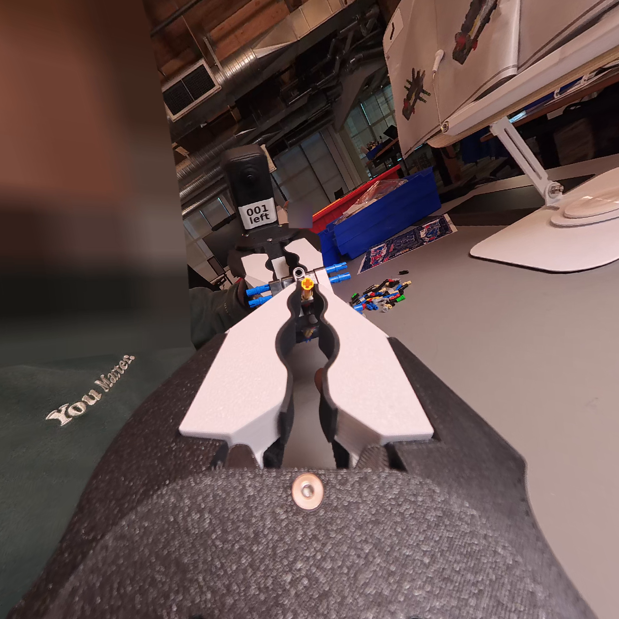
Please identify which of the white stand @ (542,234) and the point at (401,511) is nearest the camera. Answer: the point at (401,511)
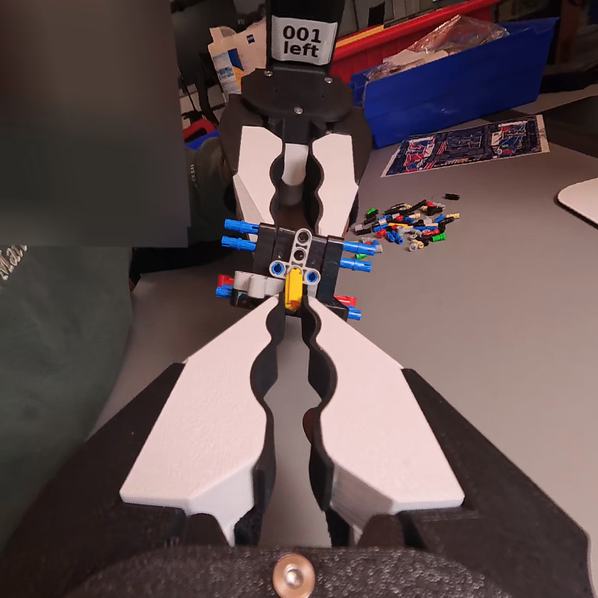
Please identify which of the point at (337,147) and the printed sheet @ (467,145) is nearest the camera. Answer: the point at (337,147)
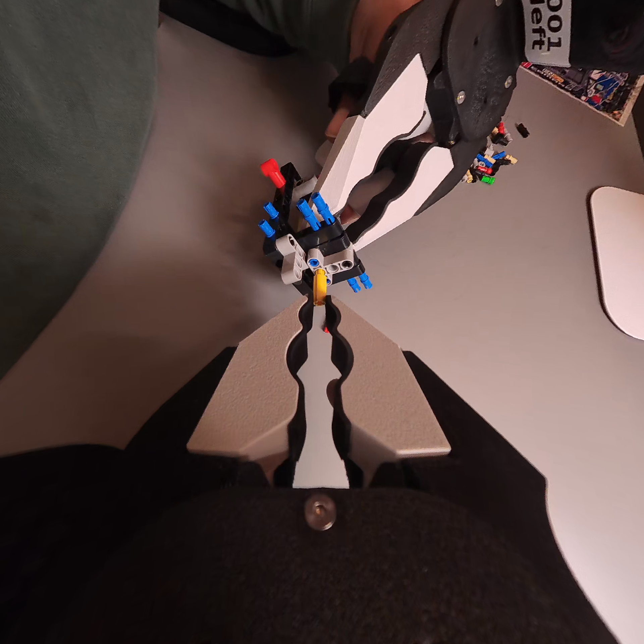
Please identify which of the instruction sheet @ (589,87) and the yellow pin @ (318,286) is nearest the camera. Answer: the yellow pin
